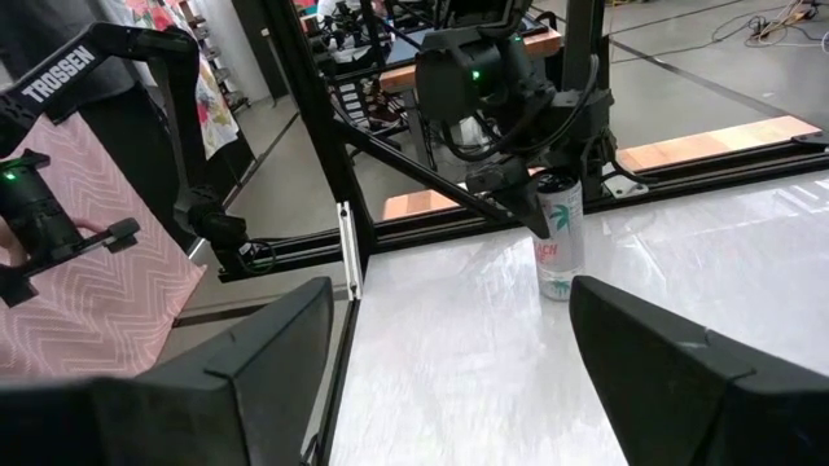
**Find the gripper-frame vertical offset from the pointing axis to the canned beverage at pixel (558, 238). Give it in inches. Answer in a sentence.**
Go 4.6 in down.

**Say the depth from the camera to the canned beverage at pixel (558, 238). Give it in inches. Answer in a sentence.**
It's about 18.6 in away.

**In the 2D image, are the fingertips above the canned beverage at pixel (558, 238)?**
No.

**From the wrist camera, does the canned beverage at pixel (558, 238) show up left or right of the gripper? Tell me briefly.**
Going by the photo, right.

